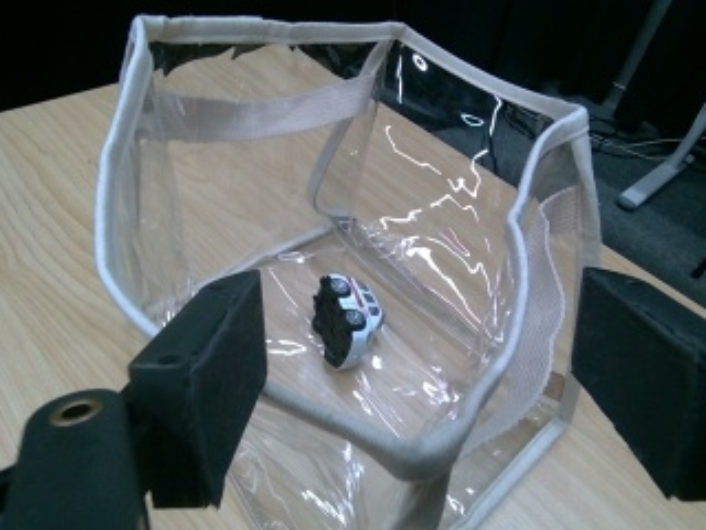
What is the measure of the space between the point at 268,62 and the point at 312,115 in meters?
0.06

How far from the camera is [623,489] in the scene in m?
0.29

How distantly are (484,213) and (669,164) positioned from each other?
1.52 meters

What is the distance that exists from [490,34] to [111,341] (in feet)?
4.69

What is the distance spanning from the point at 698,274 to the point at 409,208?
1.24 meters

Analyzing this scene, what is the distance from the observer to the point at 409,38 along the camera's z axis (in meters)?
0.33

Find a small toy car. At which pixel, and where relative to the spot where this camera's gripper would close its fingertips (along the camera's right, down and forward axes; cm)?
[347, 321], offset (-1.8, 2.9, 19.4)

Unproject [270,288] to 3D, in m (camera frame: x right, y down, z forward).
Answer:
(-0.063, 0.018, 0.374)

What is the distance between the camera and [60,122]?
48.9cm

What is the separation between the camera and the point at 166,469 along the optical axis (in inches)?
2.69

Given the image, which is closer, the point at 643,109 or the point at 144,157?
the point at 144,157

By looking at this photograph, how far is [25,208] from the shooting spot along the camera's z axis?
1.337 feet

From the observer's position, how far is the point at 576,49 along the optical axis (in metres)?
1.84

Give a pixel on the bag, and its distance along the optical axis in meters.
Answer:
(245, 155), 0.475 meters

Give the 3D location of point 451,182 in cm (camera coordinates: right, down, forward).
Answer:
(10.0, -8.4, 48.4)

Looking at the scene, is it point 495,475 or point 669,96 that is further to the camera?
point 669,96

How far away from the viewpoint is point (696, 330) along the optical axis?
0.224ft

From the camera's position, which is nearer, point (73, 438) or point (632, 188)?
point (73, 438)

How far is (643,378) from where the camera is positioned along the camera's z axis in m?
0.07
